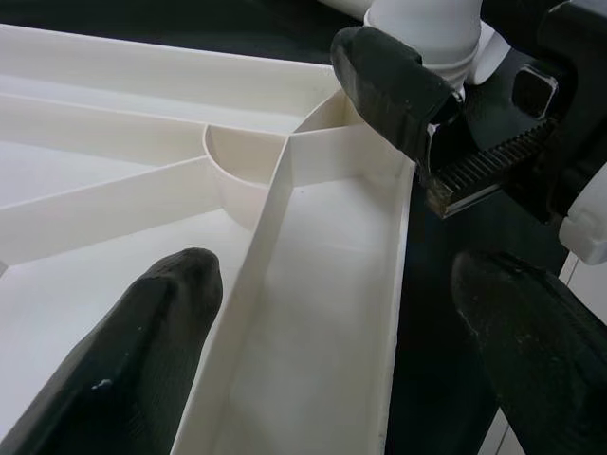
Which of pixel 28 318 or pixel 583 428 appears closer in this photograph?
pixel 583 428

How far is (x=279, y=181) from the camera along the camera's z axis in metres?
0.168

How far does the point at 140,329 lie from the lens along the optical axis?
63 millimetres

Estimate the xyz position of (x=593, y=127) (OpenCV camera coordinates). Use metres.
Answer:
(0.065, -0.023, 0.088)

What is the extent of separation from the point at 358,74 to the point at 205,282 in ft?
0.242

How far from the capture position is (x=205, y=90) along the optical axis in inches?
8.85

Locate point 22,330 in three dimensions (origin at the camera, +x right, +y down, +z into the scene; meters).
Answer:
(-0.117, 0.042, 0.159)

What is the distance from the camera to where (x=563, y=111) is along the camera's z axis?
0.334ft

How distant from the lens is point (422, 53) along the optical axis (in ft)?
0.454

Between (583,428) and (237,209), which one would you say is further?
(237,209)

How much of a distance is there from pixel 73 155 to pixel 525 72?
0.696ft

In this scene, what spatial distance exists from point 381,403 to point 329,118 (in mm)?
125

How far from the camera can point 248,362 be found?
143mm

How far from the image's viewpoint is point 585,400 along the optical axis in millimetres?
59

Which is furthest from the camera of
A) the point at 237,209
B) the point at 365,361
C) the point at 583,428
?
the point at 237,209

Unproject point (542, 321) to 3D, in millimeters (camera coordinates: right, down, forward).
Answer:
(40, 16, 66)

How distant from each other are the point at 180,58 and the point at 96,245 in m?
0.111

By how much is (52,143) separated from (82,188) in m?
0.072

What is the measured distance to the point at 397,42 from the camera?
11.3cm

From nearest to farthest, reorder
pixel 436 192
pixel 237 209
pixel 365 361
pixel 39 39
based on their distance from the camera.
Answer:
pixel 436 192 → pixel 365 361 → pixel 237 209 → pixel 39 39

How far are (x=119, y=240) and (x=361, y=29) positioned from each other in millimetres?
138

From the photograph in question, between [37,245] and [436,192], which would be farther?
[37,245]

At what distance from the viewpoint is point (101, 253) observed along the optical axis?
17.7 cm
